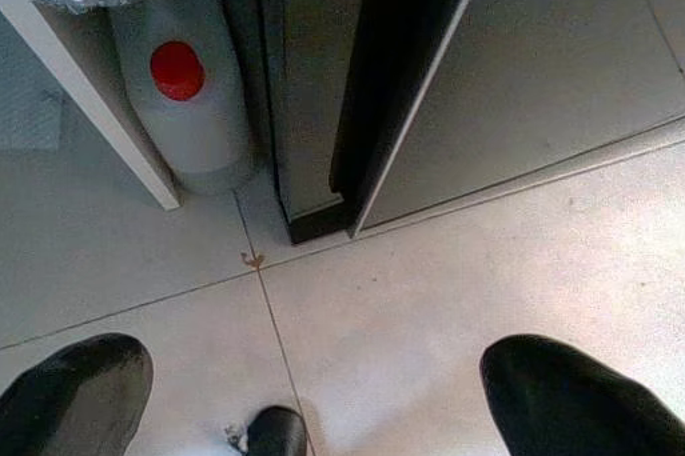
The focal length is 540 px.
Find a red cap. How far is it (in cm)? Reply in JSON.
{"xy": [183, 87], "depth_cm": 46.3}
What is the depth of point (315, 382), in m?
0.653
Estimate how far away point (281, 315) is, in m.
0.663
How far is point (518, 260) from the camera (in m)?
0.660
